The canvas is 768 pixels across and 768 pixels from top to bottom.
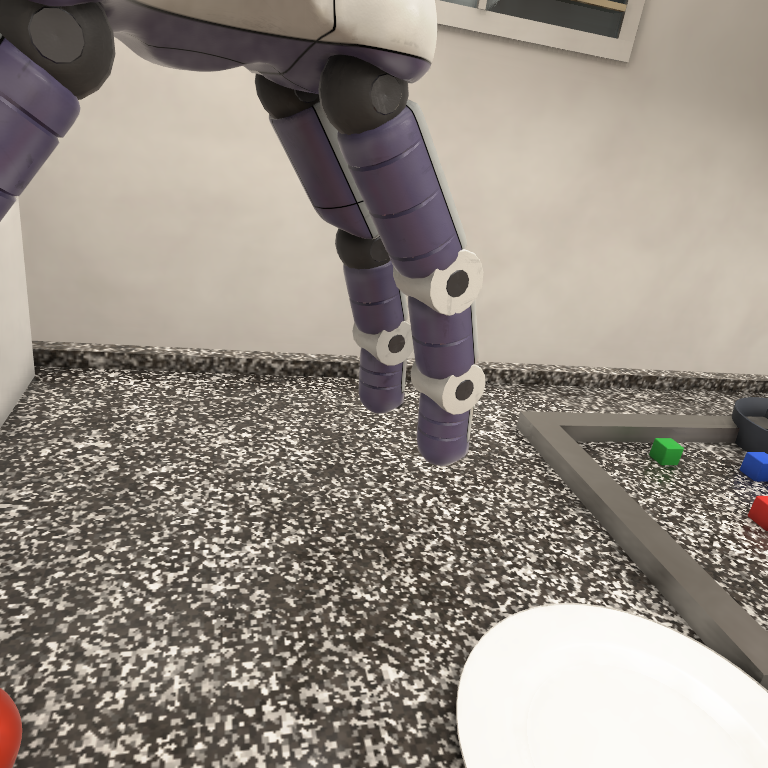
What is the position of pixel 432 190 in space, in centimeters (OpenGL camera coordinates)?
(1.8, 7.1, -22.5)

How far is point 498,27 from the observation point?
50.39 inches

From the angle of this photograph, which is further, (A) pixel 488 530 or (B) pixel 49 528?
(A) pixel 488 530

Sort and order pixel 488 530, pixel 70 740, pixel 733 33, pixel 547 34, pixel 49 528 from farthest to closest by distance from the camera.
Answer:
pixel 733 33
pixel 547 34
pixel 488 530
pixel 49 528
pixel 70 740

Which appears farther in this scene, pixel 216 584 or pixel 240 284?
pixel 240 284

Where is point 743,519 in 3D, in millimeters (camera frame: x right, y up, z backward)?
(426, -161, -723)

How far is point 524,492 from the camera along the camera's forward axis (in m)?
0.708

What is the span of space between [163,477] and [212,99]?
895mm

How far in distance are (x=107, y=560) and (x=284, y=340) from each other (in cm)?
99.0

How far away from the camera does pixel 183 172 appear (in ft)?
4.147

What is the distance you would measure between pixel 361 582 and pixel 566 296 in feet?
4.082

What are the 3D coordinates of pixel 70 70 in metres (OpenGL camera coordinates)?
(-0.079, 0.079, -0.154)

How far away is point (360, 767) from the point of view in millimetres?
383

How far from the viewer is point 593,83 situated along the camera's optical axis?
138.2cm

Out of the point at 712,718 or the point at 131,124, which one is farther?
the point at 131,124

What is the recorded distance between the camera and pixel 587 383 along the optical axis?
1049 mm

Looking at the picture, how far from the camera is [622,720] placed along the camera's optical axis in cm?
43.7

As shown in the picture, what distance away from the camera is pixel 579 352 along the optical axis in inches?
66.34

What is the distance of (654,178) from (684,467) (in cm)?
96.8

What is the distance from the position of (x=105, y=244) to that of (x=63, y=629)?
3.378 feet

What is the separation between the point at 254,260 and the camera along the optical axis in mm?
1374

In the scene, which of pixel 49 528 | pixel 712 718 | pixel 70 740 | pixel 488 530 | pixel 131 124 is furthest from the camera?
pixel 131 124

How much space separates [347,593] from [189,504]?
0.618ft
